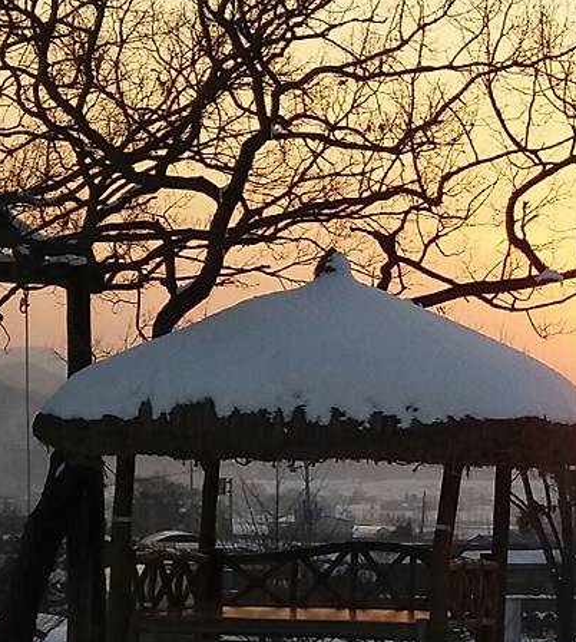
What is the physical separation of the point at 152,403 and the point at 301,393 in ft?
3.94

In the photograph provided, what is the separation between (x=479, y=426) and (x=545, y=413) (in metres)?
0.69

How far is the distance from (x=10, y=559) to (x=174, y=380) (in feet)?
118

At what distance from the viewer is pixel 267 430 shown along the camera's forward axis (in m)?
13.8

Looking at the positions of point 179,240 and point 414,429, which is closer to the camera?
point 414,429

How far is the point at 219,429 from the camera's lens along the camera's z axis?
13891 millimetres

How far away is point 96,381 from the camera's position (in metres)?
14.8

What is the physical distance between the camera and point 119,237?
54.6 feet

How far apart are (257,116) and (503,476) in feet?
12.6

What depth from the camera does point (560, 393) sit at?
48.9ft

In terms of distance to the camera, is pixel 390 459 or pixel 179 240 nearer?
pixel 390 459

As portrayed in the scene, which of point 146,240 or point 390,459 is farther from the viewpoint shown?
point 146,240

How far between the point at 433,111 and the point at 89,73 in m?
3.70

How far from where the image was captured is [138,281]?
18068 mm

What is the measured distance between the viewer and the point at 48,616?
46013mm

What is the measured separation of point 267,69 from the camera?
15629 millimetres

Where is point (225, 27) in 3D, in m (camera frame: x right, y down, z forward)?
(-0.53, -2.49, 15.36)

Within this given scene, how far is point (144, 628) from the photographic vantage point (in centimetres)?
1476

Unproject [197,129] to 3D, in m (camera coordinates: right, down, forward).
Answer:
(-0.80, -1.67, 15.80)

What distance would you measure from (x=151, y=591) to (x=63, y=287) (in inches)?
139

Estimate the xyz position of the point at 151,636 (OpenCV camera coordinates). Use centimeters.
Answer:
(-112, 259, 1483)
